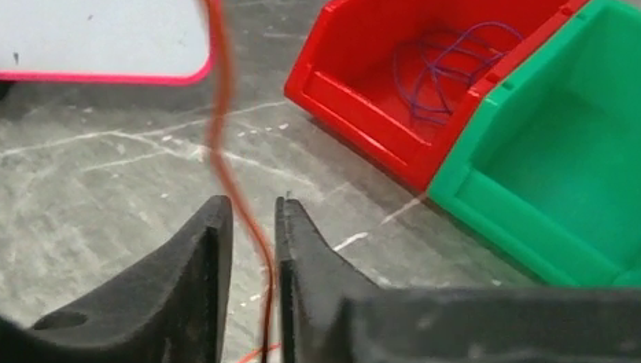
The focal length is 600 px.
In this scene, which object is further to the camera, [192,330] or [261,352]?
[261,352]

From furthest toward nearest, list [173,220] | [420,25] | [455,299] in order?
[420,25], [173,220], [455,299]

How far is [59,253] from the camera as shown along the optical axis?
1.164ft

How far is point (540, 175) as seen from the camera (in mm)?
407

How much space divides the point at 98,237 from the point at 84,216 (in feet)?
0.06

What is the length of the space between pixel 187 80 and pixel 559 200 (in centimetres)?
25.6

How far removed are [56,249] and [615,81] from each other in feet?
1.27

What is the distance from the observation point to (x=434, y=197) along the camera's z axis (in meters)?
0.36

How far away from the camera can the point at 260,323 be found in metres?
0.34

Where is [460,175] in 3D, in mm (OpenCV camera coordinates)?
(79, -4, 348)

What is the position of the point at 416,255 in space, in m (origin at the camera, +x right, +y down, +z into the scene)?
(0.057, 0.044, 0.368)

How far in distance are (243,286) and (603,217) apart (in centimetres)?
22.9

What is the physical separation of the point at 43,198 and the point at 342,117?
0.20 m

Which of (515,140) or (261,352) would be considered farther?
(515,140)

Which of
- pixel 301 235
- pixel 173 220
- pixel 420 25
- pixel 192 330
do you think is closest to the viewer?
pixel 192 330

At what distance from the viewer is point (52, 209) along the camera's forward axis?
372mm

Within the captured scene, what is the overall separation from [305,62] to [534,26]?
6.93 inches

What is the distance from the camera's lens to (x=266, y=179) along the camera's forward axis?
396 mm

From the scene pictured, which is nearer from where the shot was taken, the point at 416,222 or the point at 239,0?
the point at 416,222

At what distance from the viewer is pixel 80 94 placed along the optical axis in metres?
0.43

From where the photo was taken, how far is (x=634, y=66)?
40.8cm

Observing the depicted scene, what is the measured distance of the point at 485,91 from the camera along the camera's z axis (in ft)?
1.12

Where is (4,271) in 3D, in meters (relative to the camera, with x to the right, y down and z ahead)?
(-0.189, 0.054, 0.345)
